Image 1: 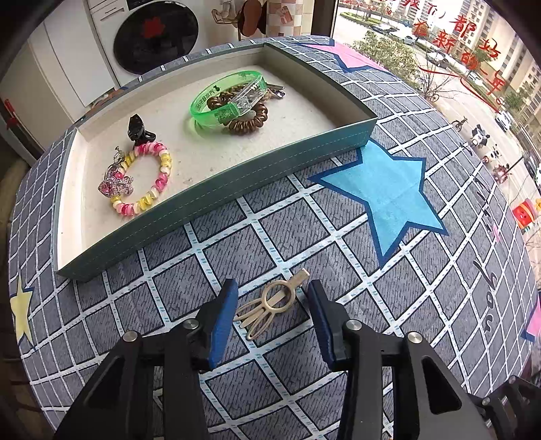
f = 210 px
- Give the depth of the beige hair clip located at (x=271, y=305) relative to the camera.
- 4.8 inches
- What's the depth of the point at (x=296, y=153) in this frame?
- 5.3 inches
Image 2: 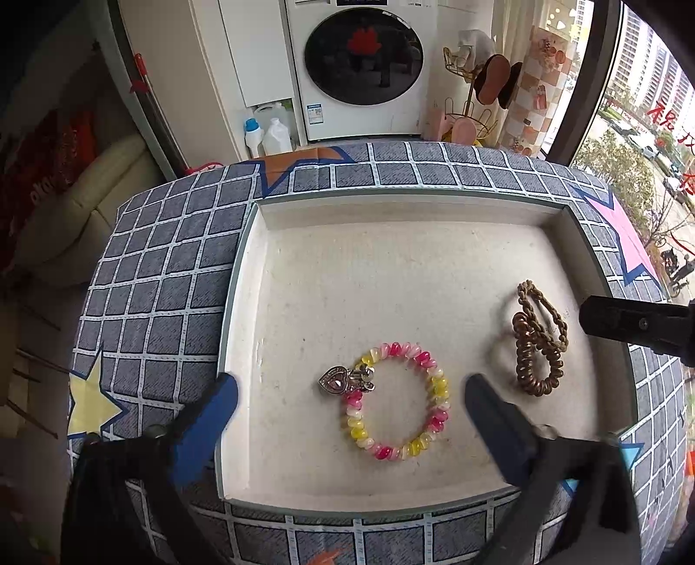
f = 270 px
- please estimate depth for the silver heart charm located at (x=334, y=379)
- 6.2 inches
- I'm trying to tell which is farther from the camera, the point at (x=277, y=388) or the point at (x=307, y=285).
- the point at (x=307, y=285)
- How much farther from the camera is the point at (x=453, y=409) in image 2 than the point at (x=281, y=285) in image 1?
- 0.8 inches
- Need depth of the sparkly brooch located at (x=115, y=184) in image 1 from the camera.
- 5.3 inches
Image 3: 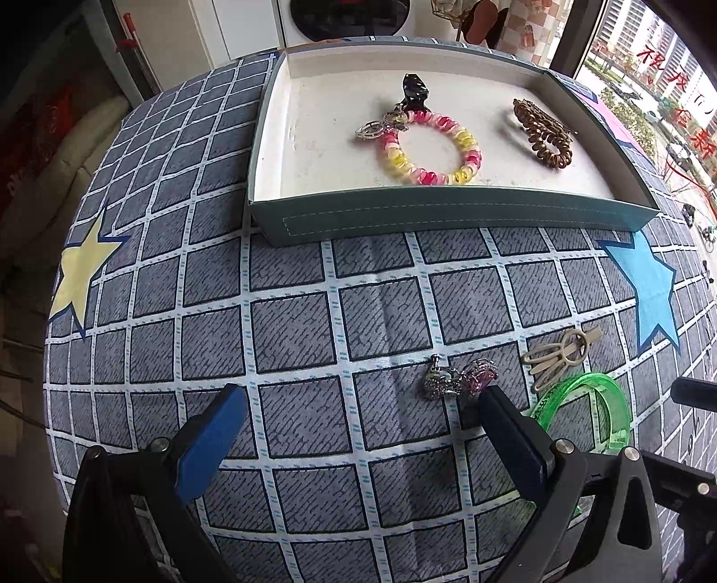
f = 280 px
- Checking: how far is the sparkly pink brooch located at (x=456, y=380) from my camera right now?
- 4.3 inches
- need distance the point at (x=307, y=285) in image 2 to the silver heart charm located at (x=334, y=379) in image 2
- 2.9 inches
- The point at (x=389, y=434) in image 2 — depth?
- 5.7 inches
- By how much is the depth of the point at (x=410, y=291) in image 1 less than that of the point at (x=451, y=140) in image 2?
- 34.3 inches
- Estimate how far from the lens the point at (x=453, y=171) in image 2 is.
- 10.0 inches
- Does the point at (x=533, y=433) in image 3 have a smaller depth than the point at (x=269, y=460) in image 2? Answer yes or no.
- yes
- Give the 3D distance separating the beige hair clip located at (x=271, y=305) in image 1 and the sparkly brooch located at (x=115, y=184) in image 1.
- 6.1 inches
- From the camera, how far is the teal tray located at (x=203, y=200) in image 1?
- 5.1 inches
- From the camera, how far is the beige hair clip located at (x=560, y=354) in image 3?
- 4.4 inches
